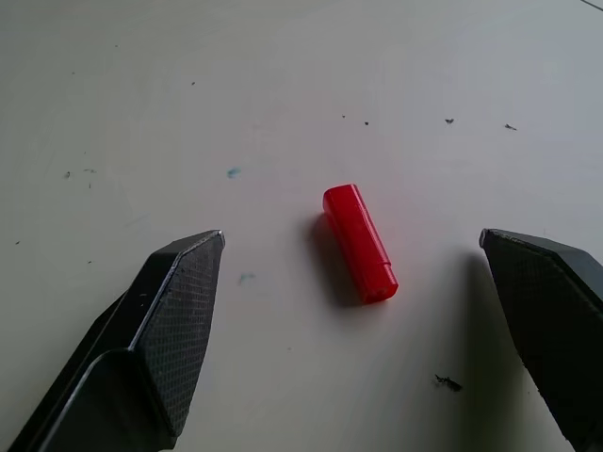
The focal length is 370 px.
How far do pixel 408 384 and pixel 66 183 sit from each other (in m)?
0.13

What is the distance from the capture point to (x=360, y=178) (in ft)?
0.41

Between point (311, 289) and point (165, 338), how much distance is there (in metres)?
0.05

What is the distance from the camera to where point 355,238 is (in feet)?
0.33

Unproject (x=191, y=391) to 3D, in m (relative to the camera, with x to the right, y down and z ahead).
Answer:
(-0.021, 0.034, 0.075)

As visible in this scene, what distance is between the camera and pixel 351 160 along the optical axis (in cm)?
13.1

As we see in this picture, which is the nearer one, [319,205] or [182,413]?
[182,413]

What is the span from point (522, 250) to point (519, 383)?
33 millimetres

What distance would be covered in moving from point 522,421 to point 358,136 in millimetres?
99

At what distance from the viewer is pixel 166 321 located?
0.07 m

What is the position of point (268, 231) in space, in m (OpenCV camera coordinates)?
(-0.009, 0.002, 0.116)

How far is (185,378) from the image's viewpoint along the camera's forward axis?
0.237 ft

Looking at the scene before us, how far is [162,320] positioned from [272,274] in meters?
0.05

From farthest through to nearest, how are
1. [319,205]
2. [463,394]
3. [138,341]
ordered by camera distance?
1. [319,205]
2. [463,394]
3. [138,341]

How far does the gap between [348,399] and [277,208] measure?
60 mm

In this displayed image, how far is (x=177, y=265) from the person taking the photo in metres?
0.07

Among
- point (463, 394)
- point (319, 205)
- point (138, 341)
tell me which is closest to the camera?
point (138, 341)

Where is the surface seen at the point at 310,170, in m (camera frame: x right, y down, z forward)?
(0.005, -0.019, 0.129)

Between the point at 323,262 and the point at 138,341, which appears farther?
the point at 323,262

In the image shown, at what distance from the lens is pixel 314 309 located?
0.10m

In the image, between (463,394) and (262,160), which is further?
(262,160)

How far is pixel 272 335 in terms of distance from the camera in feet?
0.32

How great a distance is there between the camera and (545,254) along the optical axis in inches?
2.87
